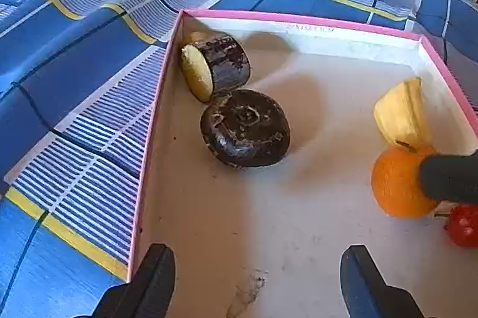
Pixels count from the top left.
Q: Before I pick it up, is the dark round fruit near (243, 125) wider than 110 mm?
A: nope
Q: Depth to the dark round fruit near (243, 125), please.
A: roughly 19.1 cm
